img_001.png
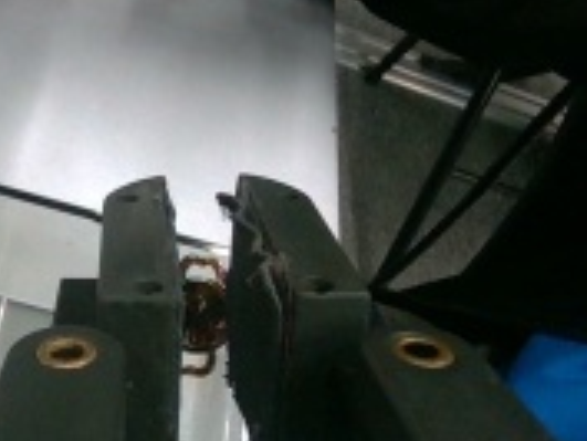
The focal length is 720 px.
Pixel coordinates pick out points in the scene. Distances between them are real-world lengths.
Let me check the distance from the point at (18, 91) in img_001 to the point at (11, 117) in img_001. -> About 1.0 cm.
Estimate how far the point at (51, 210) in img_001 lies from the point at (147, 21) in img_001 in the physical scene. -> About 11.9 cm.
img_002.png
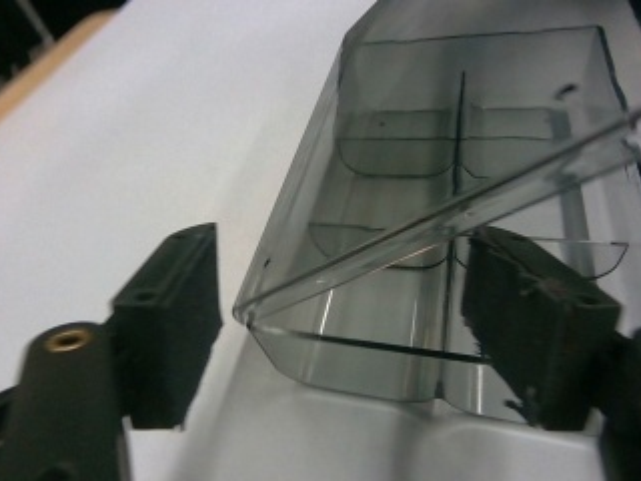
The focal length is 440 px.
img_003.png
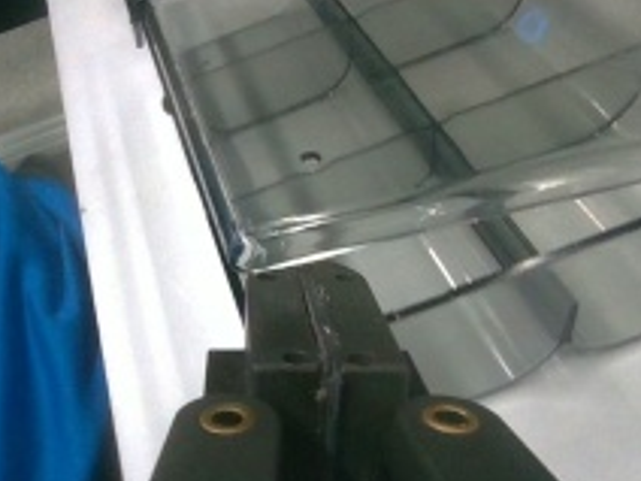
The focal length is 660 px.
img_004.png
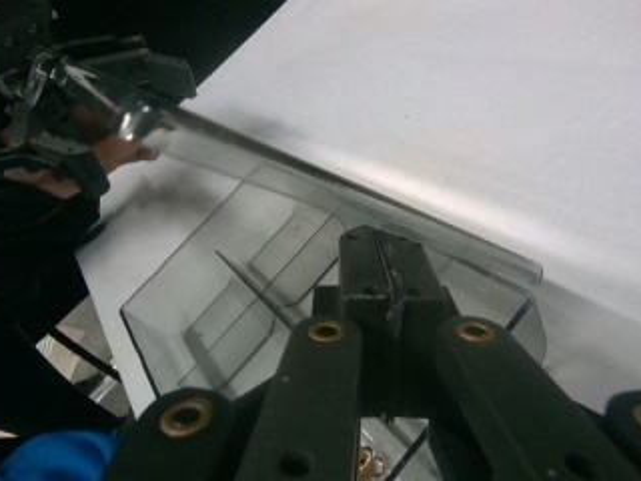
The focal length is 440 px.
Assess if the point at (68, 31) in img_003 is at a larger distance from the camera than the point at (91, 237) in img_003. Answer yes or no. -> Yes.
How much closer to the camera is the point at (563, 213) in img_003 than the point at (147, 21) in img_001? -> 5.2 cm.
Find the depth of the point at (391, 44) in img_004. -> About 35.9 cm.
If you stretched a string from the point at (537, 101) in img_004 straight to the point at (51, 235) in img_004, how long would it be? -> About 40.1 cm.
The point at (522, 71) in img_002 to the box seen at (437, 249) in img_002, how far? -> About 11.5 cm.
